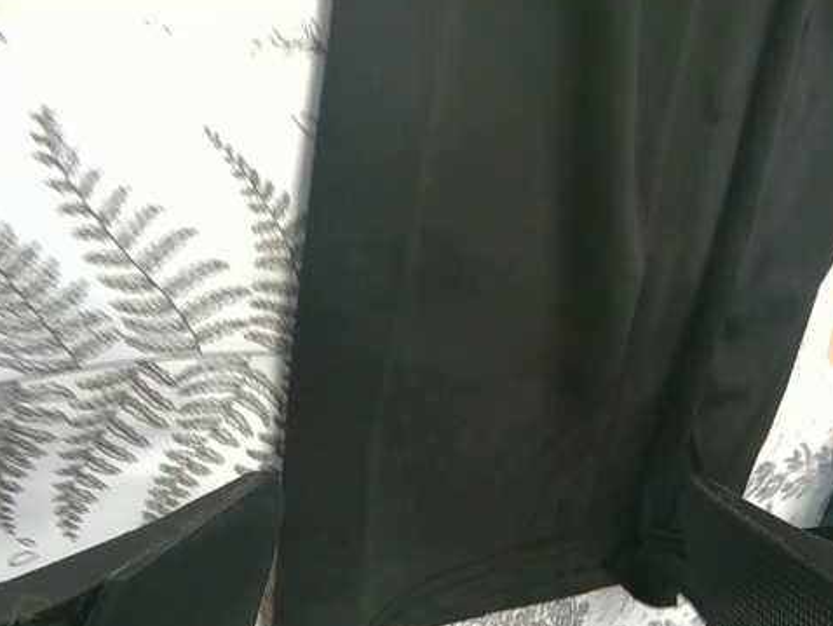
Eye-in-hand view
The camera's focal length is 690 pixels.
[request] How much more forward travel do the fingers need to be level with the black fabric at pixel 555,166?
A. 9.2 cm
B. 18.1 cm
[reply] A.
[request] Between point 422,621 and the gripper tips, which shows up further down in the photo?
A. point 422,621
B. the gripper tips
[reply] A.
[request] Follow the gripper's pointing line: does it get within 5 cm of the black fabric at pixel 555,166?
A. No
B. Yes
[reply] B.
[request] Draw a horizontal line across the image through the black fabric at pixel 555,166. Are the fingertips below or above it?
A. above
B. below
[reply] B.
